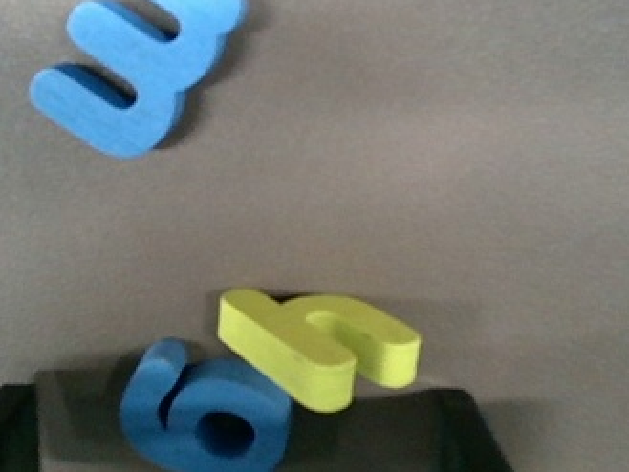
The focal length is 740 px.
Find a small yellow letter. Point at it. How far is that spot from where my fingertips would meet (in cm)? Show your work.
Where the fingertips would meet: at (234, 433), depth ≈ 16.4 cm
Small yellow letter: at (310, 344), depth ≈ 12.1 cm
Ahead = object depth − fingertip depth = 12.1 − 16.4 = -4.3 cm
Right of the fingertips ≈ 1.5 cm
Down from the fingertips ≈ -3.1 cm
Total distance = √(ahead² + right² + down²) = √((-4.3)² + 1.5² + (-3.1)²) = 5.5 cm
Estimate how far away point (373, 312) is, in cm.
13.4
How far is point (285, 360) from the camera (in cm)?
12.1
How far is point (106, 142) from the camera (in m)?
0.13
